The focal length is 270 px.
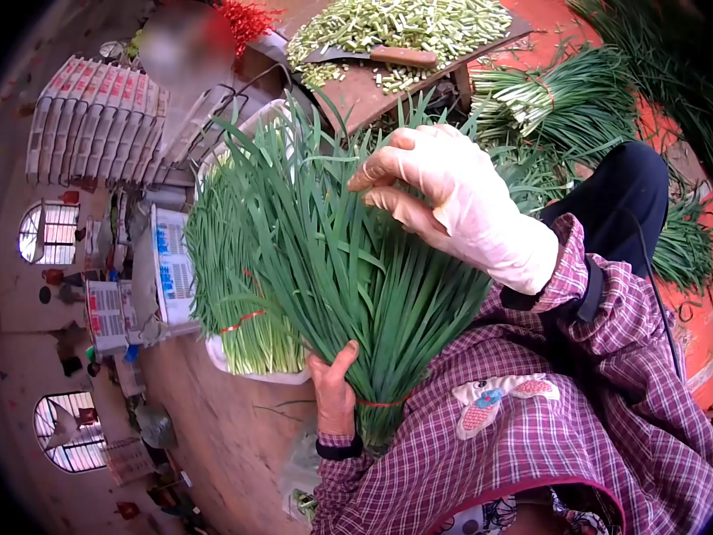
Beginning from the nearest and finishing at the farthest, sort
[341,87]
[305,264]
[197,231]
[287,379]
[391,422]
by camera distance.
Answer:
1. [305,264]
2. [391,422]
3. [341,87]
4. [287,379]
5. [197,231]

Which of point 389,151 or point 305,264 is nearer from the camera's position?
point 389,151

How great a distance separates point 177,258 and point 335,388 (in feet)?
4.12

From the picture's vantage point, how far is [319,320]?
0.970 ft

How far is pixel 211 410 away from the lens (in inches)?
56.67

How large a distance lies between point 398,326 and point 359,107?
357mm

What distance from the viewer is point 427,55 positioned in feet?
1.02

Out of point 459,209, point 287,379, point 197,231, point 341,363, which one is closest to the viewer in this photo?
point 459,209

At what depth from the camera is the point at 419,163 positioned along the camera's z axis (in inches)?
6.15

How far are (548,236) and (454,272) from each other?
0.12m

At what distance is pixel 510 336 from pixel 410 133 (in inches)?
12.79

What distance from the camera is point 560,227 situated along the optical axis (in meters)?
0.18

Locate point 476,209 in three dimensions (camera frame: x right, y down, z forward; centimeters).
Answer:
(7.4, -3.7, 15.6)

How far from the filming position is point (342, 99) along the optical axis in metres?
0.42

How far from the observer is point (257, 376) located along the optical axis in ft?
1.92

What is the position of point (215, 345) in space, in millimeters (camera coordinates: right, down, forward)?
(-445, 241, 751)

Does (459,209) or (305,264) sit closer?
(459,209)

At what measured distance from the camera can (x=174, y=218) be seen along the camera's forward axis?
48.73 inches

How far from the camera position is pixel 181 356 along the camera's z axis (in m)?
1.72

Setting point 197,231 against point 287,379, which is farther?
point 197,231

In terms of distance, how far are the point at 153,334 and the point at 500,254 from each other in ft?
4.63

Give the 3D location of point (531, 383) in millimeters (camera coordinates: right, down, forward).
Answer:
(169, 113, 208)

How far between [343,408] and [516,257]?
0.29 meters
